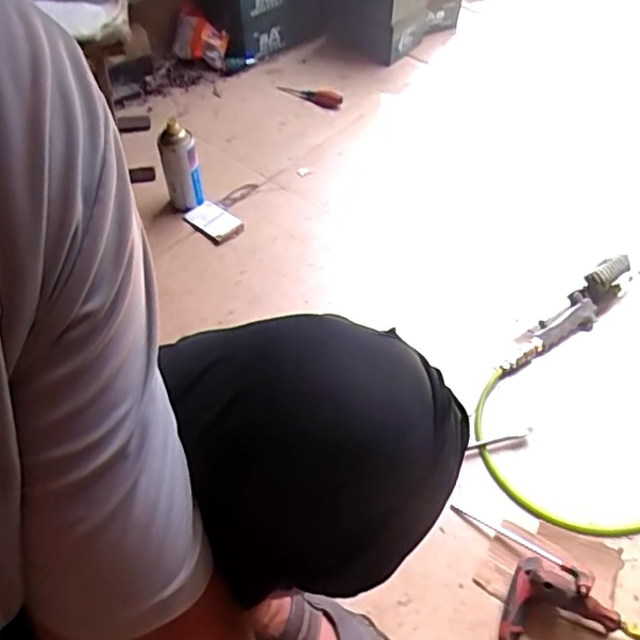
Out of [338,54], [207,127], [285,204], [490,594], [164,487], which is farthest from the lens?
[338,54]

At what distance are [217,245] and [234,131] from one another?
443 mm

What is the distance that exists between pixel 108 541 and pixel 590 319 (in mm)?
884

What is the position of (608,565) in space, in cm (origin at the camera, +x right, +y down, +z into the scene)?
(35.8, 30.4, 75.8)

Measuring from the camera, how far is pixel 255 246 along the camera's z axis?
1.071 m

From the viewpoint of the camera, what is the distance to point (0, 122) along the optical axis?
197 mm

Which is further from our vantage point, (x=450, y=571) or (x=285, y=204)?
(x=285, y=204)

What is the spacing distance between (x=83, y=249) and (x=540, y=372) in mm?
907

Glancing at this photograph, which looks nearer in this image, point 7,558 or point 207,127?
point 7,558

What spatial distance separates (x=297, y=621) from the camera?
2.076 feet

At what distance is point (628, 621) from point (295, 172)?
0.939 meters

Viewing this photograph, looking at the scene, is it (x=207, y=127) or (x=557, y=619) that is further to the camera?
(x=207, y=127)

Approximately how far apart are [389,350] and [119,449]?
14.4 cm

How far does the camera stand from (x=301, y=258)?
1095 mm

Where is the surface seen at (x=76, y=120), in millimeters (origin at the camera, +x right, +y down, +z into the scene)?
(-89, -72, 222)

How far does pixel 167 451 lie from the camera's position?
282mm

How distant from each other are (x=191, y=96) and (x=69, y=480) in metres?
1.336

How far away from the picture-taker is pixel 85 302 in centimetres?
22.9

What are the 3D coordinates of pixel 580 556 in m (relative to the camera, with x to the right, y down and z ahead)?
(0.325, 0.294, 0.761)

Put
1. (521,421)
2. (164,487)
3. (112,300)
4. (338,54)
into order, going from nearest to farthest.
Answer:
(112,300) < (164,487) < (521,421) < (338,54)

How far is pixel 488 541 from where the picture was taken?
2.541ft

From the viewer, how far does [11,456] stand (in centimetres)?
23.0

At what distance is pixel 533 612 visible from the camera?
2.398 feet
